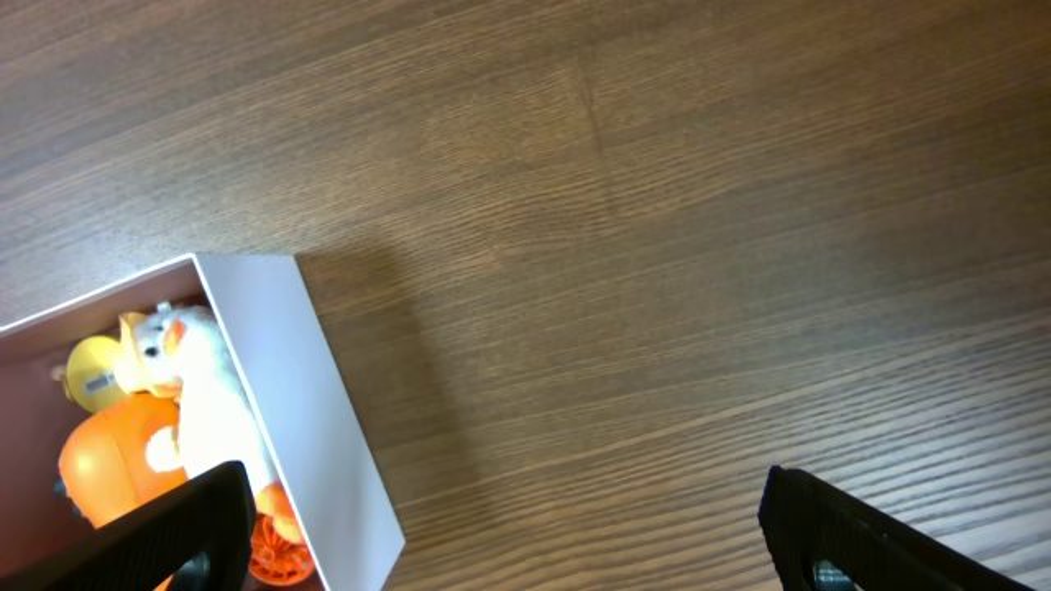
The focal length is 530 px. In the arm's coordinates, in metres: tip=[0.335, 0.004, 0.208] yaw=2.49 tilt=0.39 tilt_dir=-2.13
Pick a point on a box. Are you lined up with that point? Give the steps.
Box: at (250, 284)
Where the gripper would land: (537, 337)
Error right in the image ≈ -0.143 m
Error up in the image ≈ 0.032 m
Image right, in the arm's axes = (cos(yaw), sin(yaw)) = (cos(2.49), sin(2.49)) = (-0.795, 0.606)
Image up, in the arm's axes = (-sin(yaw), cos(yaw)) = (-0.606, -0.795)
Move = error right × image right + error up × image up = -0.143 × (-0.795, 0.606) + 0.032 × (-0.606, -0.795) = (0.094, -0.112) m
Target = tip + move = (0.335, 0.004) + (0.094, -0.112) = (0.429, -0.108) m
Length of the move = √(0.094² + (-0.112)²) = 0.146 m
Lined up (within 0.02 m)? 0.146 ≥ 0.02, so no
